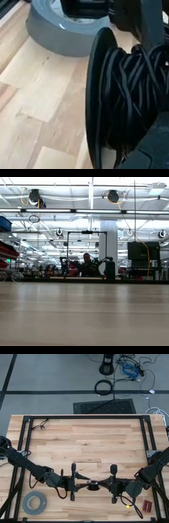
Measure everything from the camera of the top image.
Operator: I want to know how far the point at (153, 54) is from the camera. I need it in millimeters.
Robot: Around 119 millimeters.
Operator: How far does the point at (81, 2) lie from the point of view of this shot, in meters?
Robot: I'd estimate 0.207 meters.
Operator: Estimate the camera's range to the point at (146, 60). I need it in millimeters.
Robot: 118 millimeters.
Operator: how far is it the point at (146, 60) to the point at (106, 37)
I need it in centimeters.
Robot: About 2.5 centimeters, straight-line.
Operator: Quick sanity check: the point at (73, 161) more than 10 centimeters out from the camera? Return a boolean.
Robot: true
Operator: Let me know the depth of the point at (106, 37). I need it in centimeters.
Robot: Approximately 13.3 centimeters.
